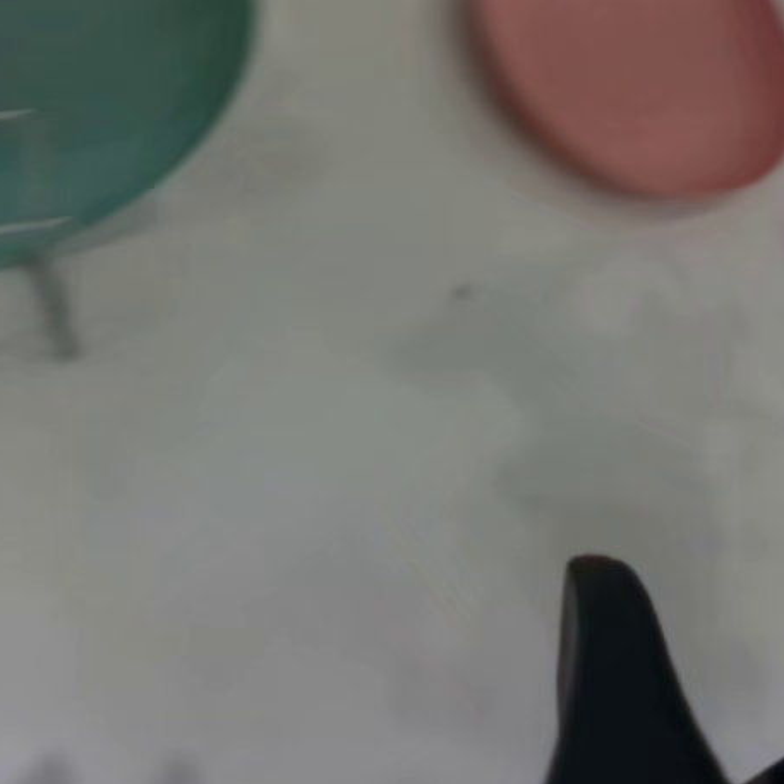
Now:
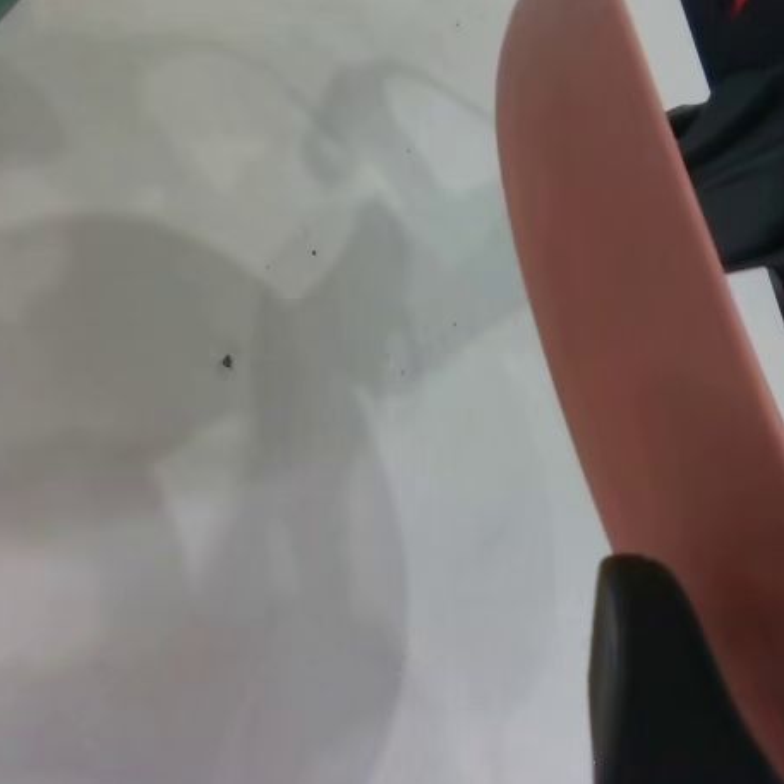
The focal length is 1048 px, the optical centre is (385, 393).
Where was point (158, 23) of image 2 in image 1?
[328, 242]
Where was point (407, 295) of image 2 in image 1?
[534, 378]
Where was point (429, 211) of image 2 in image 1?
[545, 317]
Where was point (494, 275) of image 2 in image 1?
[609, 351]
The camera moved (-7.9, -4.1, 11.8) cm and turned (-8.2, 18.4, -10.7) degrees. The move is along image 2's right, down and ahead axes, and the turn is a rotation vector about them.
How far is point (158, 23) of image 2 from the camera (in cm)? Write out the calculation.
Same point in image 1: (328, 242)
Lens distortion: small
Without the rotation = (328, 242) rotated by (8.2, -18.4, 10.7) degrees = (14, 25)
Shift in x = 14 - 158 = -144 px
Pixels from centre = 14 - 385 = -371 px
Depth = (focal length * move right - pixels from centre * move ahead) / shift = (1048 * (-7.9) - (-371) * 11.8) / (-144) = (-8279.2 - (-4377.8)) / (-144) = -3901.4 / (-144) = 27.1 cm
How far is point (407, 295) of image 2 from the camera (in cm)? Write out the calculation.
Same point in image 1: (534, 378)
Lens distortion: small
Without the rotation = (534, 378) rotated by (8.2, -18.4, 10.7) degrees = (210, 222)
Shift in x = 210 - 407 = -197 px
Pixels from centre = 210 - 385 = -175 px
Depth = (focal length * move right - pixels from centre * move ahead) / shift = (1048 * (-7.9) - (-175) * 11.8) / (-197) = (-8279.2 - (-2065)) / (-197) = -6214.2 / (-197) = 31.5 cm
